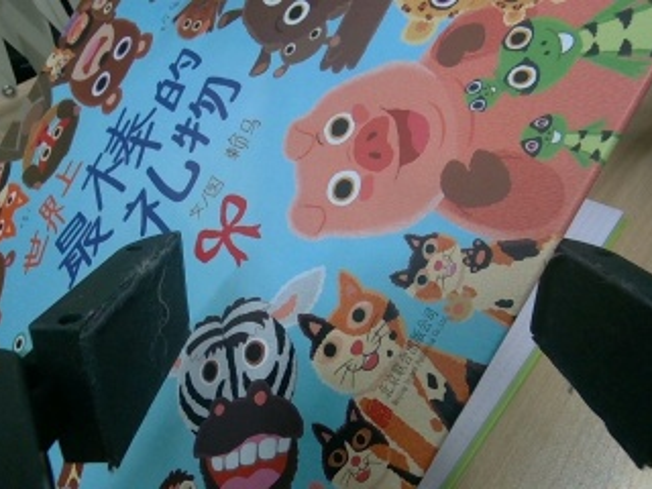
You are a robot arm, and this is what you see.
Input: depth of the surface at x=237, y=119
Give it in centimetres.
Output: ~14.0 cm
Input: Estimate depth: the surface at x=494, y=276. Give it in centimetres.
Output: ~8.4 cm
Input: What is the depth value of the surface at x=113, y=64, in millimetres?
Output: ~191 mm
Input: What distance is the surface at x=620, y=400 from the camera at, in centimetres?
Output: ~7.2 cm
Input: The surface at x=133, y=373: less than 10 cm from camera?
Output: yes
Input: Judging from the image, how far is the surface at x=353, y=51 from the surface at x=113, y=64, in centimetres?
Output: ~11.9 cm
